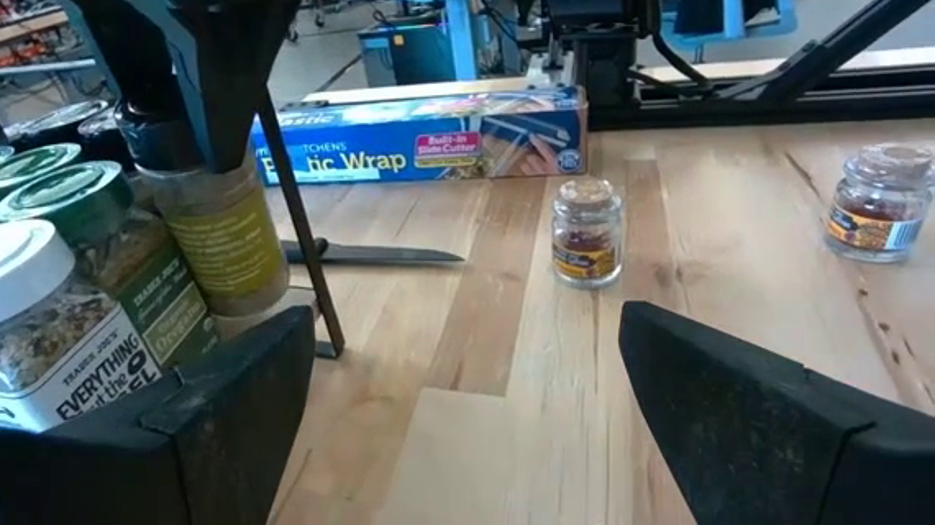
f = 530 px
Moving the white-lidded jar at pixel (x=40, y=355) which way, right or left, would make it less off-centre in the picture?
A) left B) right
B) right
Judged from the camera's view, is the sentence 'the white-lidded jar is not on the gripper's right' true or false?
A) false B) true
B) true
